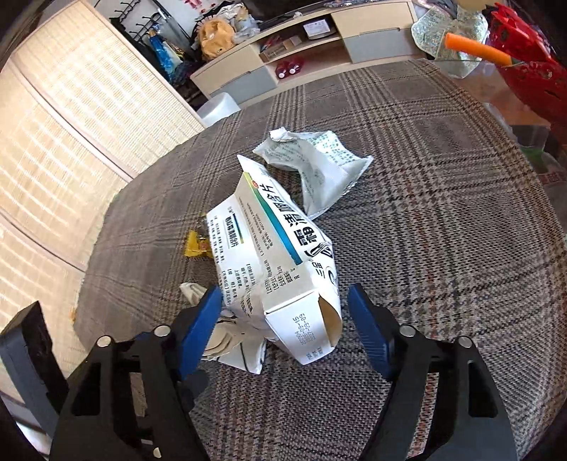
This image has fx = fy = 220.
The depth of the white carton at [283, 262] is 0.11 m.
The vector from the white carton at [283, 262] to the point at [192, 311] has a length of 0.05 m.
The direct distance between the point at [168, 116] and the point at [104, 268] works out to 0.83 m.
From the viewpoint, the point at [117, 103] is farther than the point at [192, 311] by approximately 0.54 m.
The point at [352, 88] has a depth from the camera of 0.25 m.
